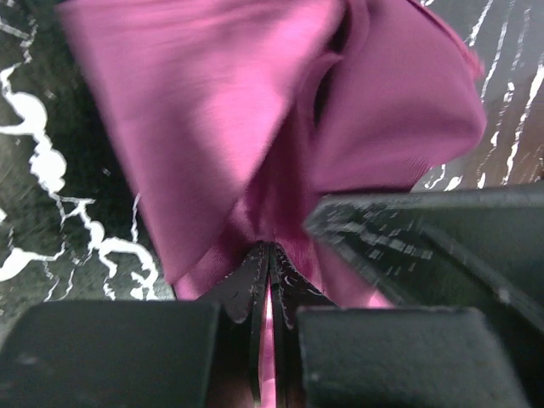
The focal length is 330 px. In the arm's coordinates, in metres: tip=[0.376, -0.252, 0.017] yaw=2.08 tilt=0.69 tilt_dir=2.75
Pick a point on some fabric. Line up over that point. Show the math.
Fabric: at (246, 110)
Spot straight below the gripper: (260, 242)
Error right in the picture ≈ -0.015 m
Error up in the picture ≈ 0.064 m
Picture right, in the arm's axes = (cos(yaw), sin(yaw)) = (cos(2.08), sin(2.08)) = (-0.487, 0.873)
Picture up, in the arm's axes = (-sin(yaw), cos(yaw)) = (-0.873, -0.487)
Move = error right × picture right + error up × picture up = -0.015 × (-0.487, 0.873) + 0.064 × (-0.873, -0.487) = (-0.049, -0.044) m
Goal = tip + move = (0.376, -0.252) + (-0.049, -0.044) = (0.327, -0.296) m
Length of the move = √((-0.049)² + (-0.044)²) = 0.066 m
Lined up before the move (within 0.02 m)? 0.066 ≥ 0.02, so no
